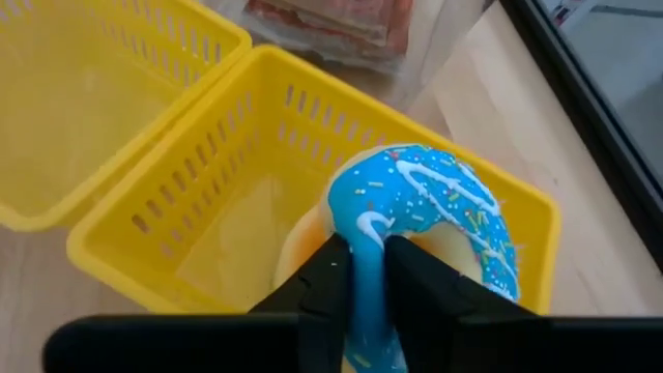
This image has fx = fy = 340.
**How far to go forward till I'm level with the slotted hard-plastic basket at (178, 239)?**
35 mm.

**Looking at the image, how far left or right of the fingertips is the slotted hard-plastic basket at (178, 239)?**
79 mm to the left.

